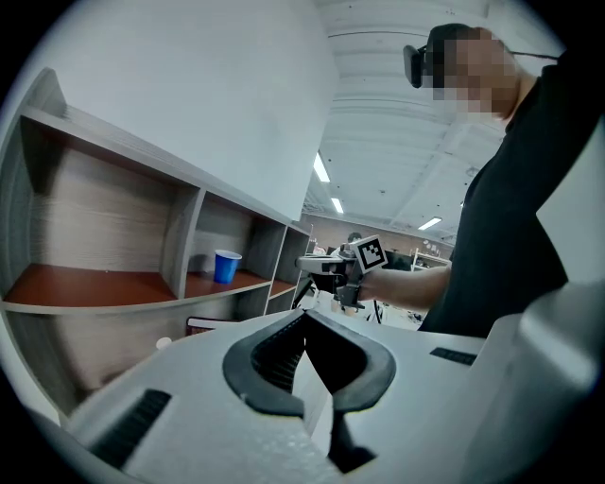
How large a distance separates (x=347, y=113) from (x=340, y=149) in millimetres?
782

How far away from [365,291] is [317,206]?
471.7 cm

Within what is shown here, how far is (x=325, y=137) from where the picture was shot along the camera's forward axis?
1.95m

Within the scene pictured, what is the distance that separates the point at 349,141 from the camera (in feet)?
5.92

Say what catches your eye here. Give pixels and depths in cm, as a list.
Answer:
- cup [227,265]: 33.6 cm

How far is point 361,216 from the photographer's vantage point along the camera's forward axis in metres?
4.74

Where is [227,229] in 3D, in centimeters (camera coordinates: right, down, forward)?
(-24.0, -3.7, 42.2)

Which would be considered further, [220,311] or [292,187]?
[292,187]

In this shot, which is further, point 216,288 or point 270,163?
point 270,163

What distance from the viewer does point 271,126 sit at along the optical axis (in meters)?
0.46

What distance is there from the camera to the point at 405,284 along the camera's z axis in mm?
266

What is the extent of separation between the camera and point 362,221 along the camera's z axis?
473.2cm

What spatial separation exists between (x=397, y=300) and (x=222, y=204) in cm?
50.1

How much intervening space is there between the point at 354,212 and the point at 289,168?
4690 mm

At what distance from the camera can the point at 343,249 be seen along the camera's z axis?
0.34 metres

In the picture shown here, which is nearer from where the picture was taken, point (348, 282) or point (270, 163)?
point (348, 282)

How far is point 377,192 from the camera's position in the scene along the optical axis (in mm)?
3171

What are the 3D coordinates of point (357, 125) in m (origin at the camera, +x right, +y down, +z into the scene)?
(0.734, -1.544, 1.528)
